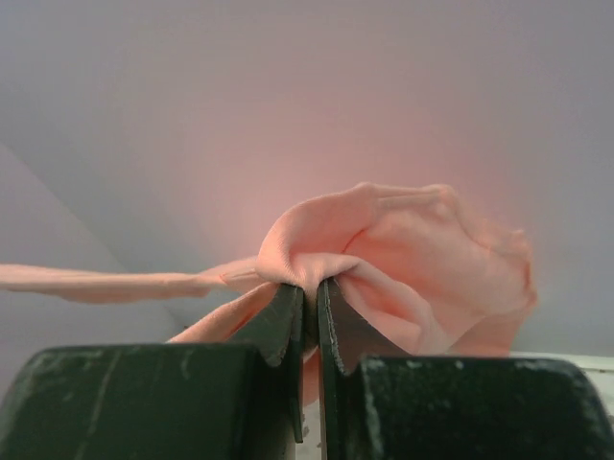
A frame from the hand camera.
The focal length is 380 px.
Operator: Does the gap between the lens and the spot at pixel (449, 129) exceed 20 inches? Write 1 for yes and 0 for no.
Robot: 0
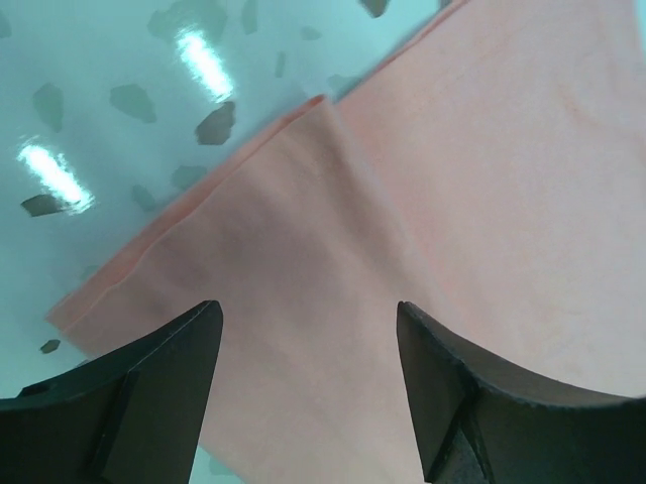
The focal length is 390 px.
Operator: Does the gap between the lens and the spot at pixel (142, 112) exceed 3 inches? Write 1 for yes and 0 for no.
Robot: 1
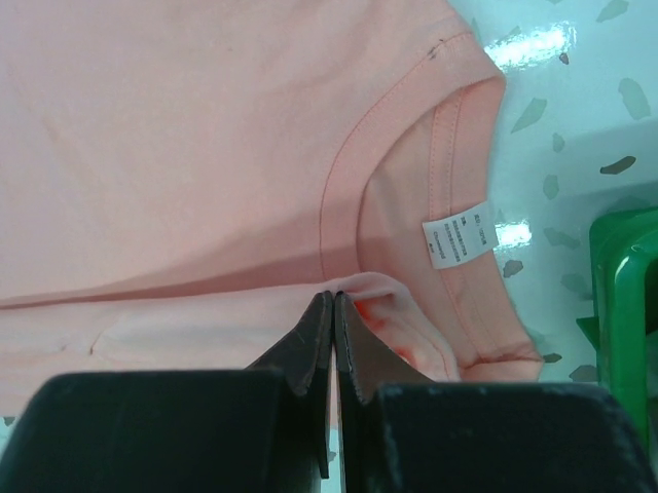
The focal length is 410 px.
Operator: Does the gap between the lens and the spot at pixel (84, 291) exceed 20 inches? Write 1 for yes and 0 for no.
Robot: 0
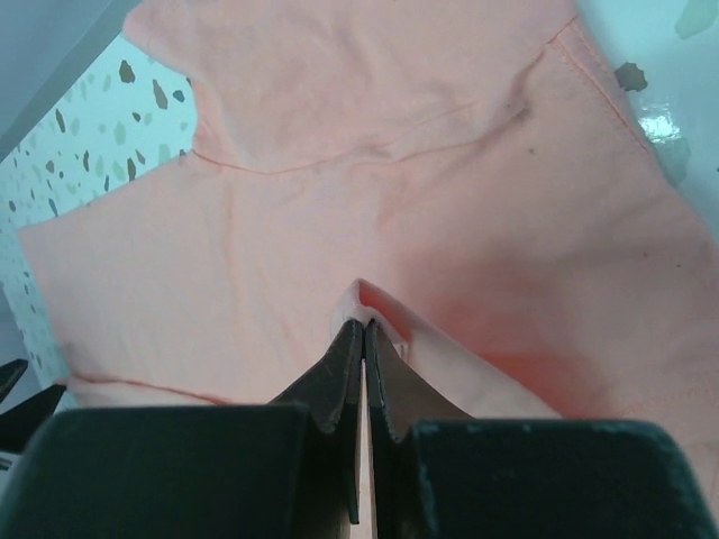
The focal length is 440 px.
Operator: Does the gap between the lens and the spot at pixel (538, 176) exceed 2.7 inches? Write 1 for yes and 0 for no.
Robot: 1
